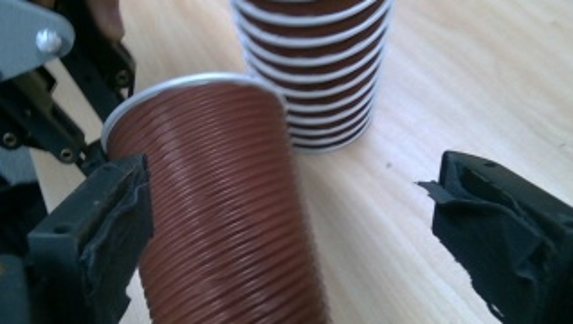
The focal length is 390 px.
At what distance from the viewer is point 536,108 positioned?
291 millimetres

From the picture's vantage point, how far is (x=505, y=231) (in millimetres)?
77

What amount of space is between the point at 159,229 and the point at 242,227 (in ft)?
0.104

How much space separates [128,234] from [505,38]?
33.7cm

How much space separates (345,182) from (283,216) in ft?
0.450

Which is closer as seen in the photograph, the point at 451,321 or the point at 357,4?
the point at 357,4

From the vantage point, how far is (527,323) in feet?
0.244

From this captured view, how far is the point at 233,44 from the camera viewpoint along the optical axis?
13.53 inches

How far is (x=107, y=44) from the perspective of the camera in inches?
5.69

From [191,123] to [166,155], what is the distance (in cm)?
1.6

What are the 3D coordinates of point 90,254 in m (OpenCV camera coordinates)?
(-0.032, 0.015, 0.062)

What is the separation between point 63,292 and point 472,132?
286 mm

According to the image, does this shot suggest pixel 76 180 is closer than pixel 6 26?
No

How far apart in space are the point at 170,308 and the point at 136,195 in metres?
0.076

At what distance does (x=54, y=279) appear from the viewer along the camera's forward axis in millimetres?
60

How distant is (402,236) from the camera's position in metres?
0.262

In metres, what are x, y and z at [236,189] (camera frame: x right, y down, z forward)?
(-0.019, 0.010, 0.144)

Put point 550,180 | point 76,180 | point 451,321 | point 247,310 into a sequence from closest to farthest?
point 247,310 < point 451,321 < point 550,180 < point 76,180

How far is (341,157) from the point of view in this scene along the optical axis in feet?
0.949

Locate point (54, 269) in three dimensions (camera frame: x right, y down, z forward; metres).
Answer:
(-0.036, 0.017, 0.059)

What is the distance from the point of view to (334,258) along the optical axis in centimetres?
25.9

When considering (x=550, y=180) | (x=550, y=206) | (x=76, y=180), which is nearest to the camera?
(x=550, y=206)

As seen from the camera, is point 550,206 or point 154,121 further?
point 154,121
